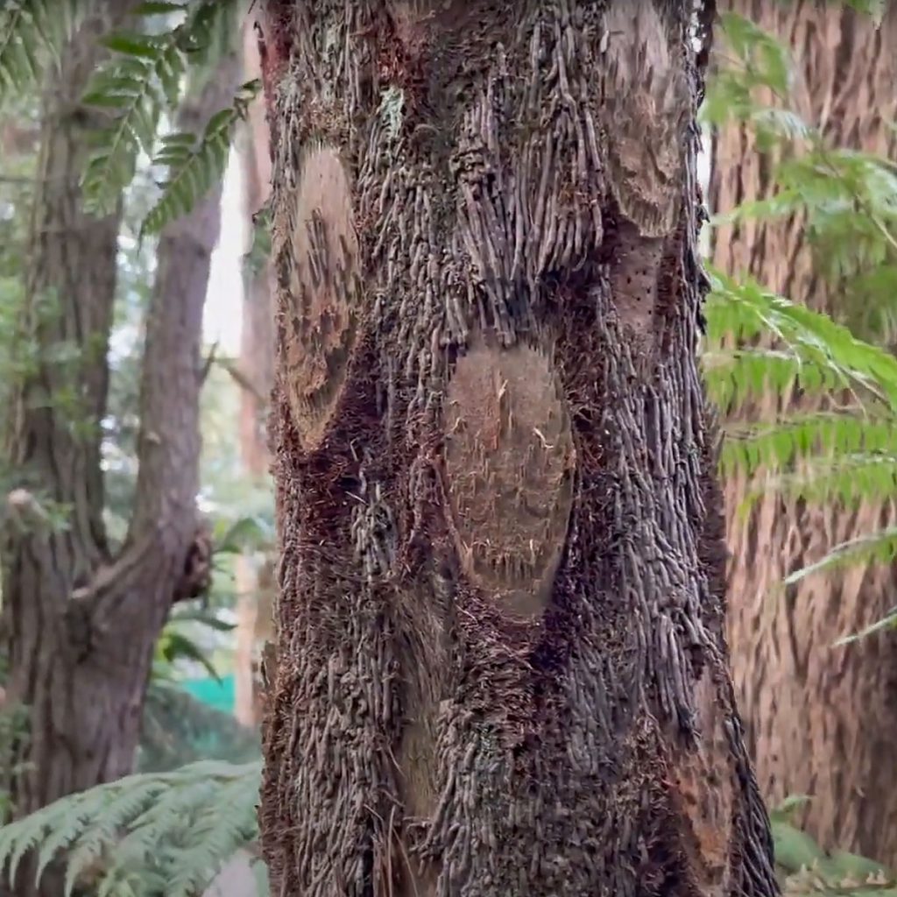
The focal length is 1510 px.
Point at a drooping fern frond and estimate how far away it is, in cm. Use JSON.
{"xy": [195, 161], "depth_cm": 136.1}
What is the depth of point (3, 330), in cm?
185.9
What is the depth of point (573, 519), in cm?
108.5
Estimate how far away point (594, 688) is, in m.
1.081
